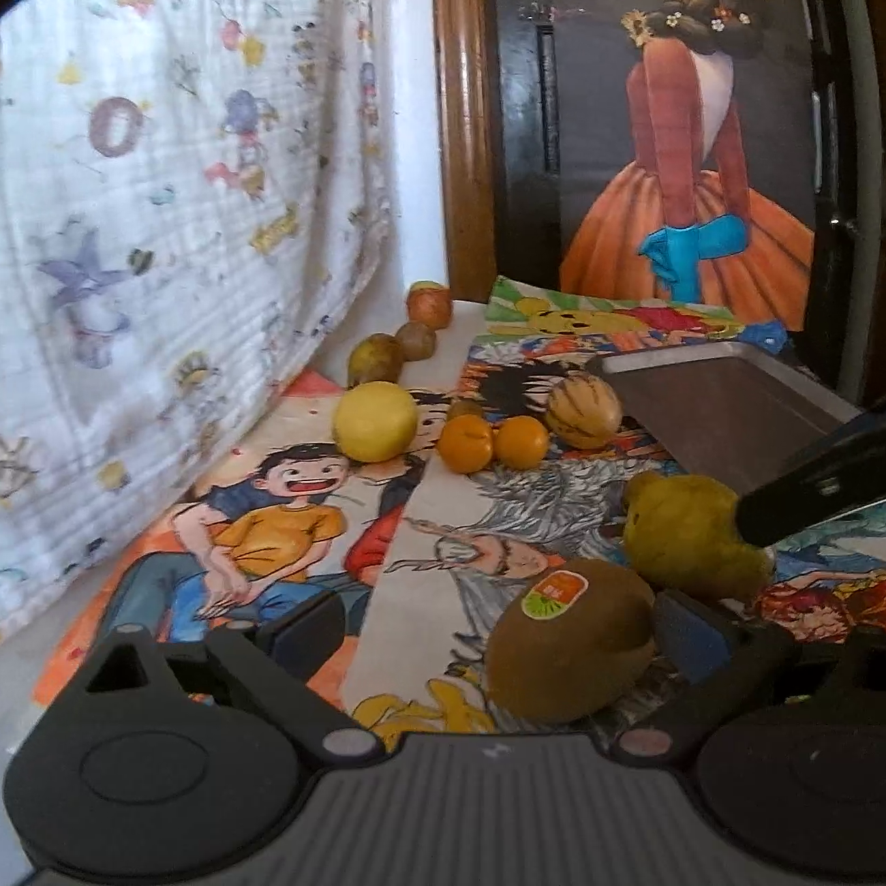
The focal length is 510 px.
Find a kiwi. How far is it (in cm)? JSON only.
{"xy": [572, 645], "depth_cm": 14.4}
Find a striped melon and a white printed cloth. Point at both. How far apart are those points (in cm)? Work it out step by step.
Striped melon: pixel (583, 410), depth ~ 32.0 cm
White printed cloth: pixel (118, 238), depth ~ 17.3 cm
Gap across the image ~ 24.9 cm
Depth gap = 32.0 - 17.3 = 14.7 cm
Total distance = sqrt(gap across the image**2 + depth gap**2) = sqrt(24.9**2 + 14.7**2) = 28.9 cm
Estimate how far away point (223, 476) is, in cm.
30.8
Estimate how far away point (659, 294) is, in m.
0.956
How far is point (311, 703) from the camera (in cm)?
6.7
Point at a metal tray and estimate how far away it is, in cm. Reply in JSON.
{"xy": [719, 401], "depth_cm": 40.6}
